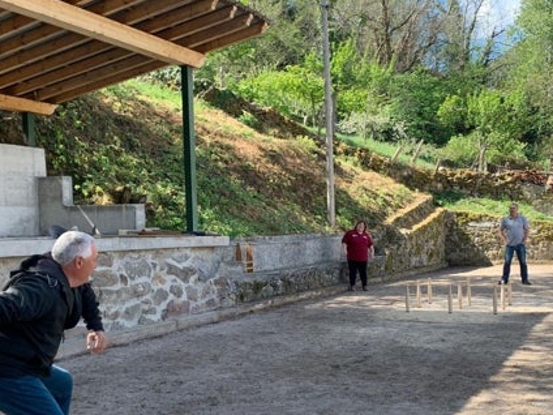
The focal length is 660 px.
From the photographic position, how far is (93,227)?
10.6m

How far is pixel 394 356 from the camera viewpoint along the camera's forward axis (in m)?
7.07

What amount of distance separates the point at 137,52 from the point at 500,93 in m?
30.2

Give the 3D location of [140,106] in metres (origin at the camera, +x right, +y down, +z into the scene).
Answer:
(-3.48, -2.57, 16.91)

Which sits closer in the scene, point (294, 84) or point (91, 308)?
point (91, 308)

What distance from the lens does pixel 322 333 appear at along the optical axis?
885 centimetres

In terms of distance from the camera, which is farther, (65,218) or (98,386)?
(65,218)

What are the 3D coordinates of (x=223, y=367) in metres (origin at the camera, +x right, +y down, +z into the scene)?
(-0.55, 1.67, 6.80)

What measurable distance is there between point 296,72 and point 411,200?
6.51 meters

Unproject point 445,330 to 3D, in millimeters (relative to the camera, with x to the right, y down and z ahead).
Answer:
(2267, 1658, 8729)

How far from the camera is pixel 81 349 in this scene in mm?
7688

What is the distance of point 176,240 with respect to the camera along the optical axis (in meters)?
9.35

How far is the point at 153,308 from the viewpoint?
893cm

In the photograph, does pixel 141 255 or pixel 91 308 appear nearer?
pixel 91 308

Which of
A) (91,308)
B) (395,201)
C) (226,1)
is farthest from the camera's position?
(395,201)

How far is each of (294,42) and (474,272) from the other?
2028cm

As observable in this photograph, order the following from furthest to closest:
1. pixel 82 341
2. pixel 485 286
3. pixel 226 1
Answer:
1. pixel 485 286
2. pixel 226 1
3. pixel 82 341

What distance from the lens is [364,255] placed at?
47.8 ft

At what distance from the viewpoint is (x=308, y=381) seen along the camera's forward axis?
604cm

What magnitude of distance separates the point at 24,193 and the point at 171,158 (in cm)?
424

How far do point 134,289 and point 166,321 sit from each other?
78 cm

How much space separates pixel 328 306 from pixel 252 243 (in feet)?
5.95

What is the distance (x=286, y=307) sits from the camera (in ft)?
39.5
